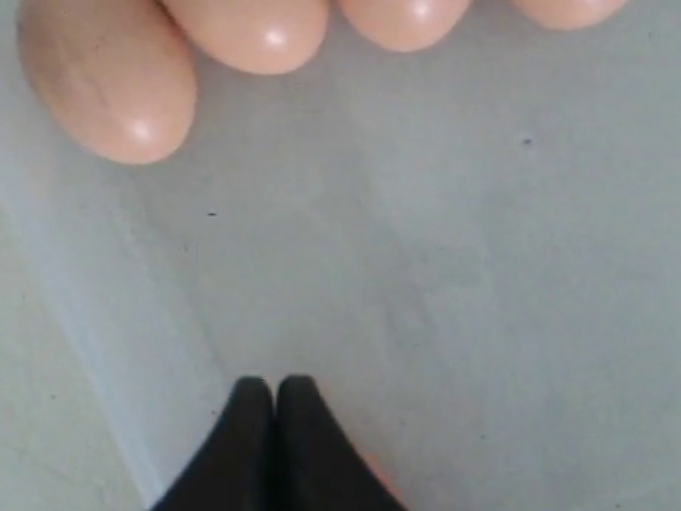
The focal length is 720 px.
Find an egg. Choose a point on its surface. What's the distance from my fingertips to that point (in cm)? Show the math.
Where the fingertips would meet: pixel (278, 428), depth ≈ 12.0 cm
Egg: pixel (106, 60), depth ≈ 18.3 cm
Ahead = object depth - fingertip depth = 18.3 - 12.0 = 6.3 cm
Right of the fingertips ≈ -4.4 cm
Down from the fingertips ≈ -7.6 cm
Total distance = √(ahead² + right² + down²) = √(6.3² + (-4.4)² + (-7.6)²) = 10.8 cm
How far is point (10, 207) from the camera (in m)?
0.230
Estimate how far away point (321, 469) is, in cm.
8.7
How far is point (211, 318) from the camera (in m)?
0.230
